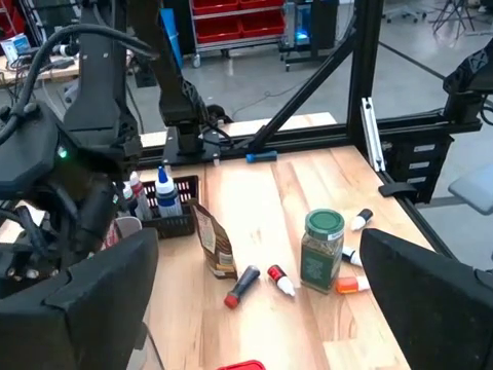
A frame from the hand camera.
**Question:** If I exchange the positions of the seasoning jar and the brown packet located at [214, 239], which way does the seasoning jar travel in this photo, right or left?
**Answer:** Left

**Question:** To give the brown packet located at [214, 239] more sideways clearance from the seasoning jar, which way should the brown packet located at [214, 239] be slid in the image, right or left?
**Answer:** Left

